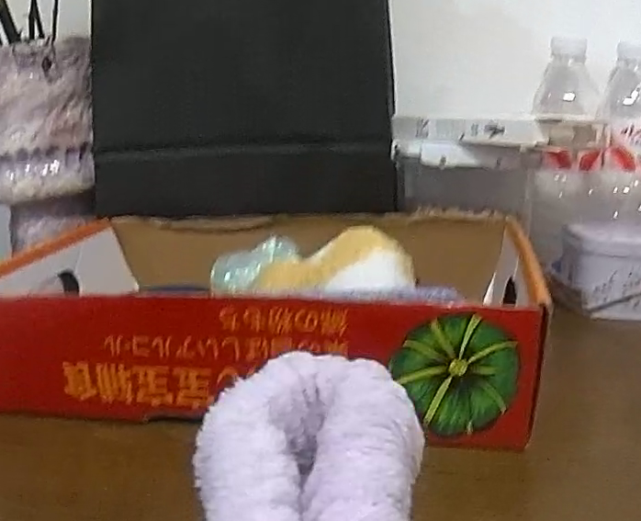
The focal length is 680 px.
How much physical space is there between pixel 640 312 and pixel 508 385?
265mm

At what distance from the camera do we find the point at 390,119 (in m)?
0.523

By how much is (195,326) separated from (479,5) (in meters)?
0.448

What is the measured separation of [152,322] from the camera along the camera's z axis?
321 mm

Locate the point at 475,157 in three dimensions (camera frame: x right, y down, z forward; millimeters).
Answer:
(119, -83, 519)

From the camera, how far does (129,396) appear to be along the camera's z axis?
337mm

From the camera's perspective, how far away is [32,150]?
566mm

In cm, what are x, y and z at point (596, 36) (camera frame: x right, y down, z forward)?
(25.7, -22.4, 59.0)

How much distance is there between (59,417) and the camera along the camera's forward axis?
352 millimetres

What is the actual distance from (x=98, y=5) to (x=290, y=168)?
8.92 inches

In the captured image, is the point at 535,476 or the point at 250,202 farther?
the point at 250,202

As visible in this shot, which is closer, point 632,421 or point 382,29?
point 632,421

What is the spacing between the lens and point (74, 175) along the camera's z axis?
0.583 m

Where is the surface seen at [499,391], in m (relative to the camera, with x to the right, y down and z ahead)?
(0.081, 0.057, 0.296)

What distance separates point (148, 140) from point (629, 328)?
0.414 meters

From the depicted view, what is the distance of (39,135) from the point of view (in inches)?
22.27

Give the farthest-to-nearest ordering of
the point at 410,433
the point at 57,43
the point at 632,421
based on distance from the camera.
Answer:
the point at 57,43 > the point at 632,421 > the point at 410,433

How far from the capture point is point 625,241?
19.47 inches

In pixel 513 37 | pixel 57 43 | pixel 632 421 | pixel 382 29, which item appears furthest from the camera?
pixel 513 37

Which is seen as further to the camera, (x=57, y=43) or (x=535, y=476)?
(x=57, y=43)

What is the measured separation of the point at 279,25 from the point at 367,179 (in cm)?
14.4

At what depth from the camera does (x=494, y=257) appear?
0.508m

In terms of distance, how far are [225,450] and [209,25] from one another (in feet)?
1.575
